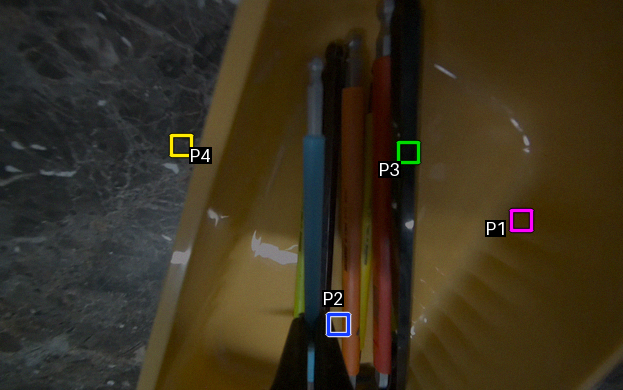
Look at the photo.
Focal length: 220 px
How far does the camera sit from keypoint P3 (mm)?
92 millimetres
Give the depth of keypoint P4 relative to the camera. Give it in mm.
119 millimetres
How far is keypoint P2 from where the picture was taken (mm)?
147 millimetres
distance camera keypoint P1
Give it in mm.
120 millimetres
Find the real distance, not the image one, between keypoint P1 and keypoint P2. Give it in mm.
121 millimetres
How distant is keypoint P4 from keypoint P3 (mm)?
115 millimetres
